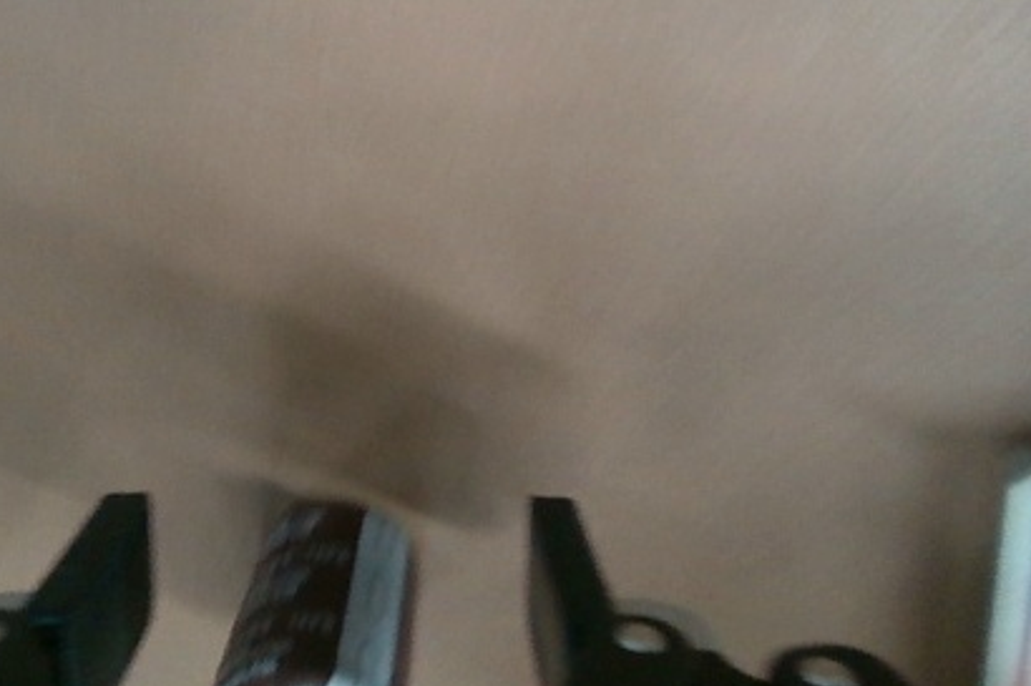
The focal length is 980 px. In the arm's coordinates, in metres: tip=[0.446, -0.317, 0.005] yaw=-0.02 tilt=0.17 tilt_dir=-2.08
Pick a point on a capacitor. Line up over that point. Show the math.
Capacitor: pixel (318, 664)
Where the gripper would land: (336, 577)
Error right in the image: about 0.001 m
Error up in the image: about 0.002 m
Image right, in the arm's axes = (cos(yaw), sin(yaw)) = (cos(-0.02), sin(-0.02)) = (1.000, -0.020)
Image up, in the arm's axes = (-sin(yaw), cos(yaw)) = (0.020, 1.000)
Move = error right * image right + error up * image up = 0.001 * (1.000, -0.020) + 0.002 * (0.020, 1.000) = (0.001, 0.002) m
Goal = tip + move = (0.446, -0.317) + (0.001, 0.002) = (0.447, -0.315) m
Distance to move = sqrt(0.001^2 + 0.002^2) = 0.002 m
Lined up already (within 0.02 m)? 0.002 < 0.02, so yes
